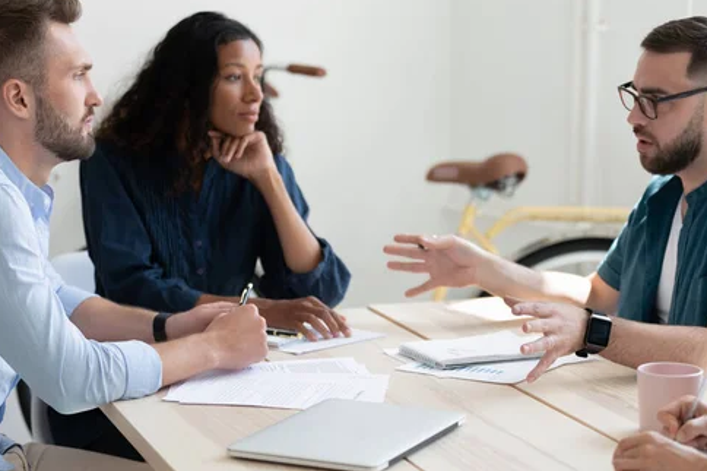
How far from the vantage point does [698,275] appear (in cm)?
194

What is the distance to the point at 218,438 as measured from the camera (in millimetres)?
1460

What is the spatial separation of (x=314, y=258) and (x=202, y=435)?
112 centimetres

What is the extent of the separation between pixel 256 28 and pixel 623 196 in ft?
4.70

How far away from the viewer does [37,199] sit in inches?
73.2

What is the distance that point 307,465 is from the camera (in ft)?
4.36

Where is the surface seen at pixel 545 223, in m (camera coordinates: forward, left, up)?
(3.84, -0.71, 0.05)

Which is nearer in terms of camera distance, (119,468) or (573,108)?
(119,468)

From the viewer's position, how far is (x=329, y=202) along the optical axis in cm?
409

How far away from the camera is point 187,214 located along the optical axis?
2509 millimetres

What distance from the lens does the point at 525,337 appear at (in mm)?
2009

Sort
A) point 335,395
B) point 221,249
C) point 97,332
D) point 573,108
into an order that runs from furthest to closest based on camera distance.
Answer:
1. point 573,108
2. point 221,249
3. point 97,332
4. point 335,395

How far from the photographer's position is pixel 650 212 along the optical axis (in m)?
2.18

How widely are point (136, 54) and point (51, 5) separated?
1714mm

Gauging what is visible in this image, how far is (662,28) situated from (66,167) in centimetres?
211

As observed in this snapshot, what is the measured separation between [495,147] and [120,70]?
1.48 meters

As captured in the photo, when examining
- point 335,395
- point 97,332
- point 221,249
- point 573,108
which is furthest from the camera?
point 573,108

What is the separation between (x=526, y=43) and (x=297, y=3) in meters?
0.87

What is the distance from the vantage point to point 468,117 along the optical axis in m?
4.25

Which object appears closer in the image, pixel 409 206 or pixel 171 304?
pixel 171 304

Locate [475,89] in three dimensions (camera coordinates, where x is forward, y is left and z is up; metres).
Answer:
(4.19, -0.49, 0.58)

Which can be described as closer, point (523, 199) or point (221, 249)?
point (221, 249)

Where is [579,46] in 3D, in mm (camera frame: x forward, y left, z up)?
(3653, -791, 663)
